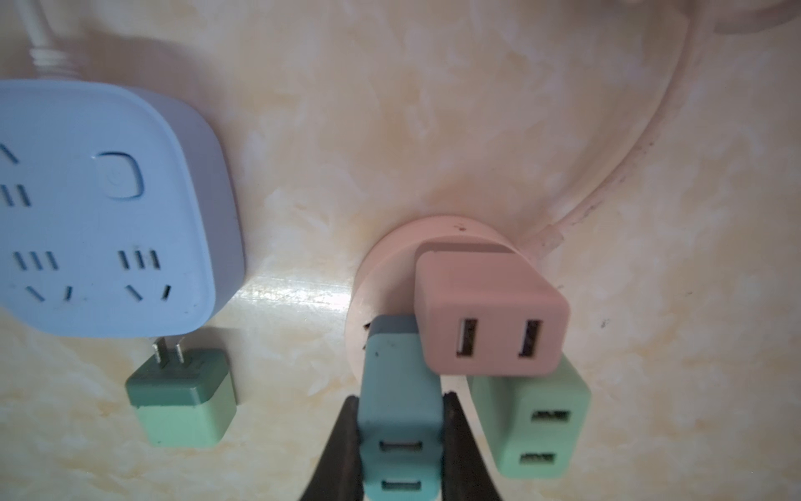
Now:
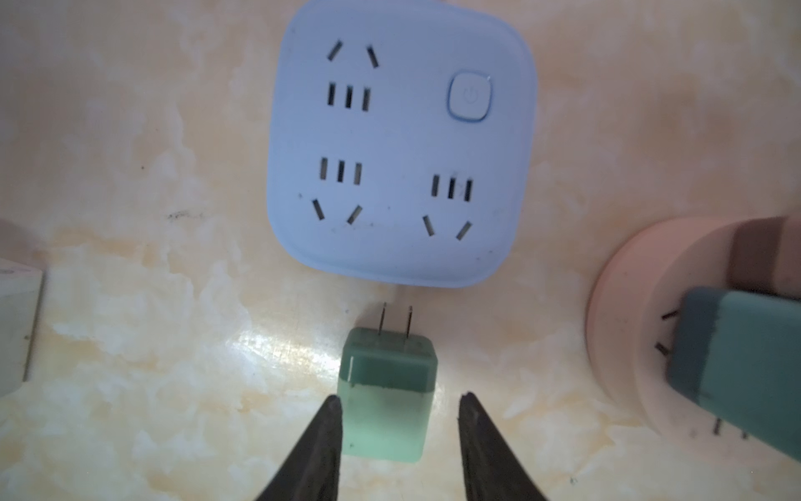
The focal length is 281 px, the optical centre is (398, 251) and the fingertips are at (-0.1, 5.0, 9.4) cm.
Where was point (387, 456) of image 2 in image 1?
[189, 444]
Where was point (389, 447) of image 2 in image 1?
[188, 439]
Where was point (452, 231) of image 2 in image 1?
[156, 294]
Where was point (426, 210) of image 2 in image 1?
[126, 280]
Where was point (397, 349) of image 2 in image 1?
[171, 375]
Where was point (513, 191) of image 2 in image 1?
[197, 253]
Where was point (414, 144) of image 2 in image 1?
[84, 226]
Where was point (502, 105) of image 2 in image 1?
[153, 178]
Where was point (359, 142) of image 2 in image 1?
[38, 234]
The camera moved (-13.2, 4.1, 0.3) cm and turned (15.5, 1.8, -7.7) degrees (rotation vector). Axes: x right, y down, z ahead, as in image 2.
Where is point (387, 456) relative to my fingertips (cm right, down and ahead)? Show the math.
In image 1: (189, 444)
Lens distortion: small
Corrected for the turn = (189, 444) rotated by (-15.5, -1.8, 7.7) degrees = (79, 550)
Disparity in x = 79 − 387 = -308 px
Pixels from centre = 79 − 398 = -319 px
Depth = (focal length × move right − pixels from centre × move ahead) ÷ disparity = (281 × (-13.2) − (-319) × 0.3) ÷ (-308) = (-3709.2 − (-95.7)) ÷ (-308) = -3613.5 ÷ (-308) = 11.7 cm
Right of the camera ≈ -0.4 cm
Down from the camera ≈ 8.0 cm
From the fingertips = (right, down, depth) − fingertips = (-0.4, 8.0, 11.7) − (-0.1, 5.0, 9.4) = (-0.3, 3.0, 2.3) cm
If I closed now, would that point be between the fingertips? no
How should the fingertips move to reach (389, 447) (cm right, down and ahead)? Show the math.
In image 1: (188, 439)
Lens distortion: small
Corrected for the turn = (188, 439) rotated by (-15.5, -1.8, 7.7) degrees = (80, 542)
Disparity in x = 80 − 389 = -309 px
Pixels from centre = 80 − 398 = -318 px
Depth = (focal length × move right − pixels from centre × move ahead) ÷ disparity = (281 × (-13.2) − (-318) × 0.3) ÷ (-309) = (-3709.2 − (-95.4)) ÷ (-309) = -3613.8 ÷ (-309) = 11.7 cm
Right of the camera ≈ -0.4 cm
Down from the camera ≈ 7.6 cm
From the fingertips = (right, down, depth) − fingertips = (-0.4, 7.6, 11.7) − (-0.1, 5.0, 9.4) = (-0.3, 2.6, 2.3) cm
If I closed now, would that point be between the fingertips? no
